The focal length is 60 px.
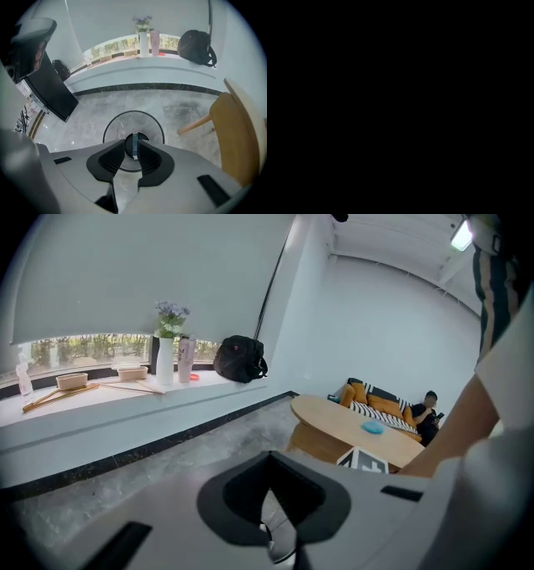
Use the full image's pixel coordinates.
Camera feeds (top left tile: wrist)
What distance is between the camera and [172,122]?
48.3 cm

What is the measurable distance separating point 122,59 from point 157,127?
0.728 meters

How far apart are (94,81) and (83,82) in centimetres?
19.9

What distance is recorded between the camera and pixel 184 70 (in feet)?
1.615

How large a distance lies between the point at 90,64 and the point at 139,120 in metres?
0.989

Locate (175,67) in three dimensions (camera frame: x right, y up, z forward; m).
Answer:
(0.430, 0.418, 0.491)

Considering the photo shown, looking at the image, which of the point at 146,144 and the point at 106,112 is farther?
the point at 106,112

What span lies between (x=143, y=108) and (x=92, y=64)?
3.307 feet

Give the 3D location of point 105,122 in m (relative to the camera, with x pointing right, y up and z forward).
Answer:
(-0.260, -0.125, 0.584)

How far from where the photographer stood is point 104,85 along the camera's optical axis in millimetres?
794

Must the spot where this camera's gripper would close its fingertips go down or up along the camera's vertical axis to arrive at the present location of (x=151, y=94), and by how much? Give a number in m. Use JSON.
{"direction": "up", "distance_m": 0.233}

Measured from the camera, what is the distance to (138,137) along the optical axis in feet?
1.461

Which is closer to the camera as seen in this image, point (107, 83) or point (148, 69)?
point (148, 69)

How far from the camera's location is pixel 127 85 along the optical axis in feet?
2.550

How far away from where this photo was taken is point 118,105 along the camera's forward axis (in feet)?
2.267

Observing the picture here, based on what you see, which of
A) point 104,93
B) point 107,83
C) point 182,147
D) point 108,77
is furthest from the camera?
point 104,93

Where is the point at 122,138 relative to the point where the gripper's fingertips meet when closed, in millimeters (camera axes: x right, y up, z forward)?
(-76, -176, 369)

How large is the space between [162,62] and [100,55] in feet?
2.862

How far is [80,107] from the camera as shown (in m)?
0.796

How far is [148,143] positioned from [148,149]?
12 millimetres

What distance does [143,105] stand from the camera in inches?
25.21

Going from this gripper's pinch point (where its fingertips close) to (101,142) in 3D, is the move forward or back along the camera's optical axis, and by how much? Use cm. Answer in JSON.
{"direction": "forward", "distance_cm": 36.4}

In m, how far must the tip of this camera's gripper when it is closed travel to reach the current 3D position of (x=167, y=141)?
0.443

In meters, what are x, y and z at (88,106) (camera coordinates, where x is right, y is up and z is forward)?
(-0.616, 0.036, 0.768)

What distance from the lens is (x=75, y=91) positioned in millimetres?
920

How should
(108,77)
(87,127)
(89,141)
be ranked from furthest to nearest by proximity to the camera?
(108,77), (87,127), (89,141)
